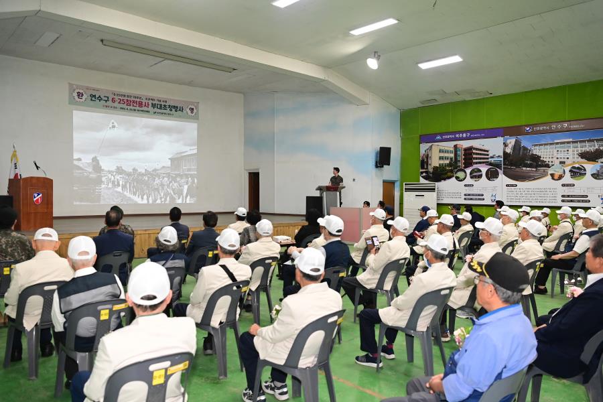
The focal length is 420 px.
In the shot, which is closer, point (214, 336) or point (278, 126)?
point (214, 336)

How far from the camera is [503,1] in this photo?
298 inches

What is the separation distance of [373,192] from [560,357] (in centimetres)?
1079

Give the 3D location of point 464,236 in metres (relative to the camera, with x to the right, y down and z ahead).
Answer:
(2.93, 0.64, 7.48)

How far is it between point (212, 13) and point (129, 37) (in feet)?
6.16

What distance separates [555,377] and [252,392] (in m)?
1.89

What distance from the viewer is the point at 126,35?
28.3 ft

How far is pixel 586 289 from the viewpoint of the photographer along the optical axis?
248 cm

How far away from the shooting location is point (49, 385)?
10.1 ft

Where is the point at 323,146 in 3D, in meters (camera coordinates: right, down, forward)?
(0.75, -1.83, 13.98)

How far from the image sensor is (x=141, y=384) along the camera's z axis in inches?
67.0

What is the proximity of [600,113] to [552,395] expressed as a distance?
9831 millimetres

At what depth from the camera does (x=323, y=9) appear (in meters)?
8.07

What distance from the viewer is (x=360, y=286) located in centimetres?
444

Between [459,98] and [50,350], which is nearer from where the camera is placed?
[50,350]

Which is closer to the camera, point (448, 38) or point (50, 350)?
point (50, 350)

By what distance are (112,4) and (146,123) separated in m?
5.97

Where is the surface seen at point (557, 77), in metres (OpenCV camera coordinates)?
(6.44, -3.12, 10.49)

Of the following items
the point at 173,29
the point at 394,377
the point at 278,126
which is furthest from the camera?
the point at 278,126

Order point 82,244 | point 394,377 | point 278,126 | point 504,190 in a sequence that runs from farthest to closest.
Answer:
point 278,126 → point 504,190 → point 394,377 → point 82,244

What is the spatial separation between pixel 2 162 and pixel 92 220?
2681 mm

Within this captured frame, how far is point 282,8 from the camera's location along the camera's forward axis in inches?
318

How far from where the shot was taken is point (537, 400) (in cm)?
270
